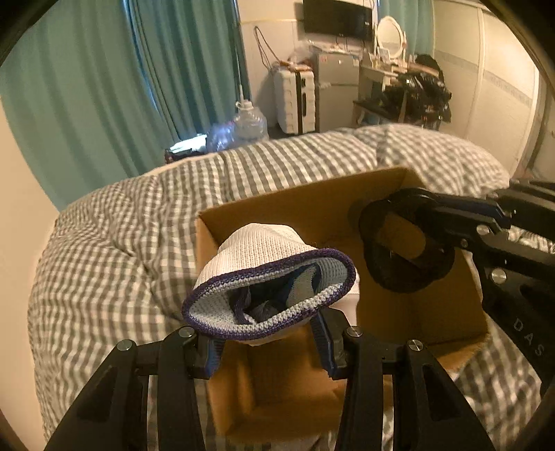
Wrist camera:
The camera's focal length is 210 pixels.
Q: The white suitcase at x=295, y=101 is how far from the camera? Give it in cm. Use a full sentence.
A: Seen from the camera, the white suitcase at x=295, y=101 lies at a depth of 137.2 cm.
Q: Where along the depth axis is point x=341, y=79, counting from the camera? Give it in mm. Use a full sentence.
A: Point x=341, y=79 appears at a camera distance of 1267 mm.
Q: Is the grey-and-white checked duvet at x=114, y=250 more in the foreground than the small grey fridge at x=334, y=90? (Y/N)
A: Y
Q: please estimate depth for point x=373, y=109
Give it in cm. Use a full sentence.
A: Seen from the camera, point x=373, y=109 lies at a depth of 120.4 cm.
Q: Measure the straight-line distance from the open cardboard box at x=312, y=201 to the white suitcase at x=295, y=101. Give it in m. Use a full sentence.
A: distance from the open cardboard box at x=312, y=201 to the white suitcase at x=295, y=101 is roughly 1.550 m
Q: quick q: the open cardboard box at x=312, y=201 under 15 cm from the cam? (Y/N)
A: N
